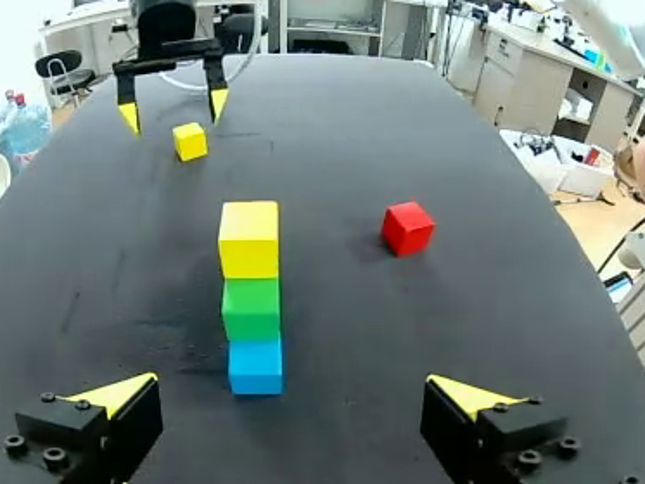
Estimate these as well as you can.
Operator: To make space for a caption beside the yellow cube at (248, 223), away from the red cube at (405, 230), should the image be padded on the left or right edge?
Robot: left
Operator: To help a person at the camera spot the red cube at (405, 230), should I tell them it's right or left of the yellow cube at (248, 223)?
Robot: right
